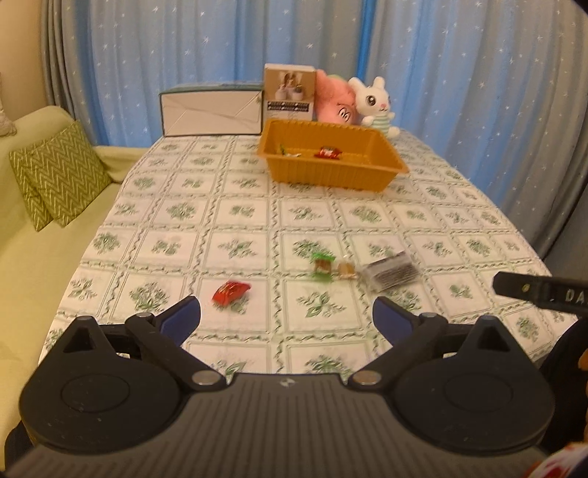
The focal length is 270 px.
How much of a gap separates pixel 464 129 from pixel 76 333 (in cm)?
120.5

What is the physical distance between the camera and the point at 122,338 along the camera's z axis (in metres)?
0.079

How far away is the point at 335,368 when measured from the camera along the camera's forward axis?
0.246 meters

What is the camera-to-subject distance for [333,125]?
0.601 meters

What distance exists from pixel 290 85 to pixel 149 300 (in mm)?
609

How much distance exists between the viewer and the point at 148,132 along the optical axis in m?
1.136

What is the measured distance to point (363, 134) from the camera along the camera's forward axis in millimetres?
605

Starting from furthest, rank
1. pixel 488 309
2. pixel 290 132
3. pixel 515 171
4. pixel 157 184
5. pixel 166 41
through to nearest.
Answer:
1. pixel 515 171
2. pixel 166 41
3. pixel 290 132
4. pixel 157 184
5. pixel 488 309

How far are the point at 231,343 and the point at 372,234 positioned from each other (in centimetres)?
26.6

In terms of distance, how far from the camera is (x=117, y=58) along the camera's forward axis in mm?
898

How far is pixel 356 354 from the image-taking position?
259 mm

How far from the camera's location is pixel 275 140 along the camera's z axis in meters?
0.610

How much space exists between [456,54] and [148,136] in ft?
4.551

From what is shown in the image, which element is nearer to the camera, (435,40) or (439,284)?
(439,284)

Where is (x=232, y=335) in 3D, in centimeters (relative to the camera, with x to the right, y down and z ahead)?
(-5.7, 10.7, 26.9)

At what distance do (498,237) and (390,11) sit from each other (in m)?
0.768

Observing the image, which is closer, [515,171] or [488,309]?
[488,309]

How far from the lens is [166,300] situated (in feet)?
0.963

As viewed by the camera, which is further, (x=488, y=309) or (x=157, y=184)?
(x=157, y=184)

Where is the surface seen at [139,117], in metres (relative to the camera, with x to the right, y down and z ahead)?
(-0.700, -0.547, 1.088)

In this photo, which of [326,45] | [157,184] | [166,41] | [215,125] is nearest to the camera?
[157,184]

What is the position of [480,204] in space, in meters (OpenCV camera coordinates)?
(0.448, -0.065, 0.519)

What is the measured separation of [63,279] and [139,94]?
85.9 centimetres
